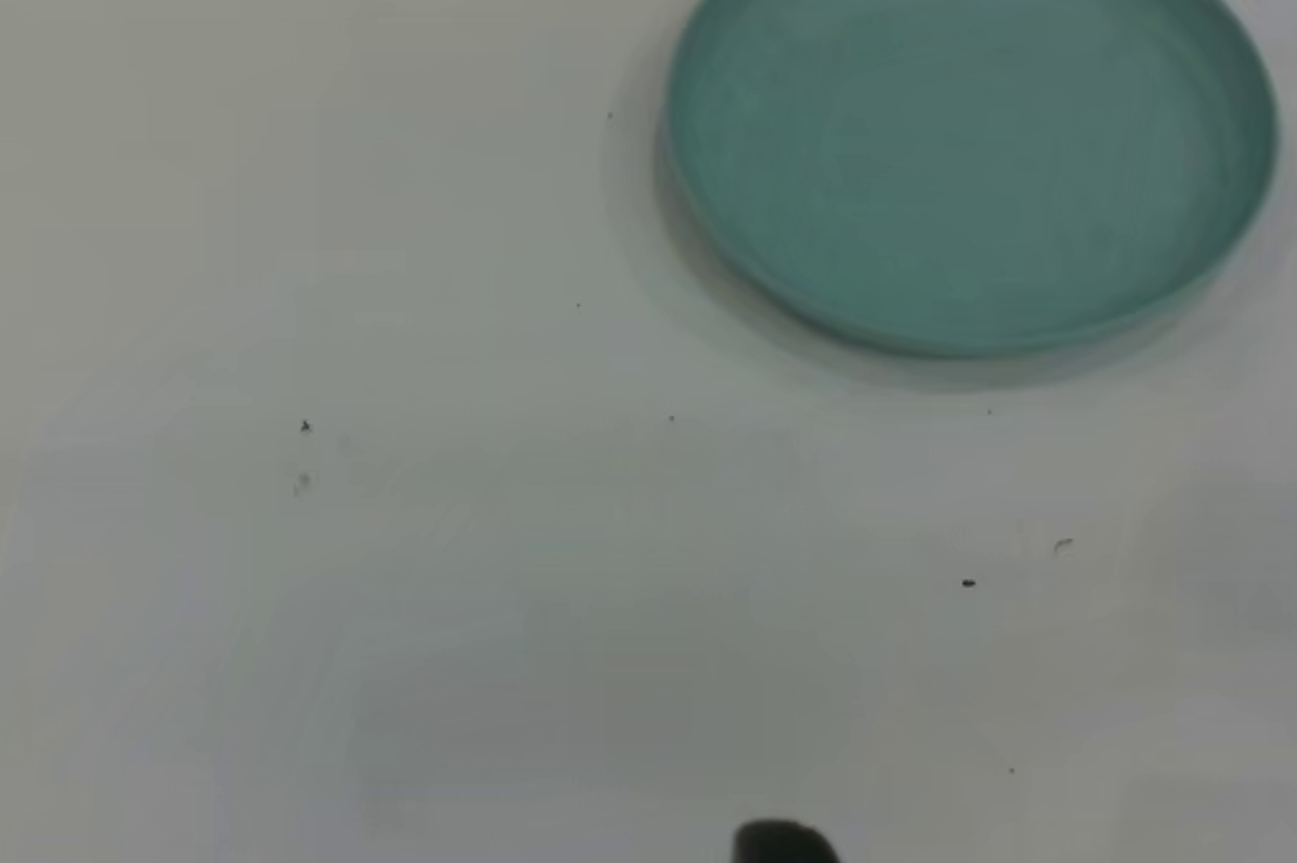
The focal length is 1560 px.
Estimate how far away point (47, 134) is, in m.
0.578
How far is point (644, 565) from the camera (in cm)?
48.4
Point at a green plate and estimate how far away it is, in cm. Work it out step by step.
Pixel: (971, 139)
Edges: (667, 153), (1275, 153)
Size in the image = 1275 - 667 = 608 px
Real size ≈ 20.1 cm
Depth = focal length · real size / size in the image = 1560 · 20.1 / 608 = 51.6 cm
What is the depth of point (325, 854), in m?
0.447
